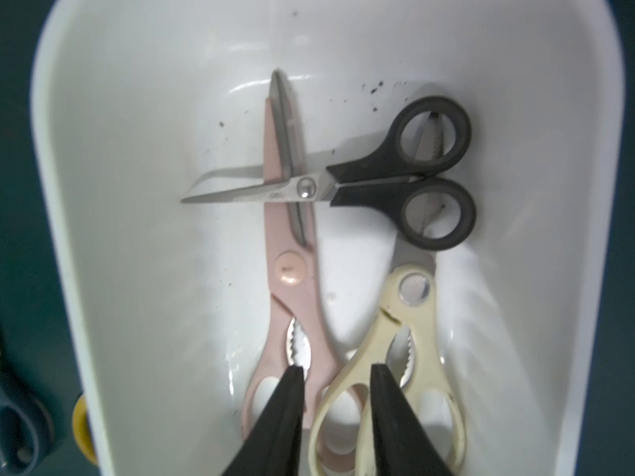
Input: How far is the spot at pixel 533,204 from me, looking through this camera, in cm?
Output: 9.3 cm
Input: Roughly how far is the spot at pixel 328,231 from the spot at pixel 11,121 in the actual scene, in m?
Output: 0.195 m
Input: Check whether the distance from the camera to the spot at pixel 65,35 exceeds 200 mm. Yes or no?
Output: no
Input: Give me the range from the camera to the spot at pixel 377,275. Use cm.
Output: 14.4 cm
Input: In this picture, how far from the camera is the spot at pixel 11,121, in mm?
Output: 160 mm
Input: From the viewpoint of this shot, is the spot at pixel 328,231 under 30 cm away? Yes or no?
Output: yes
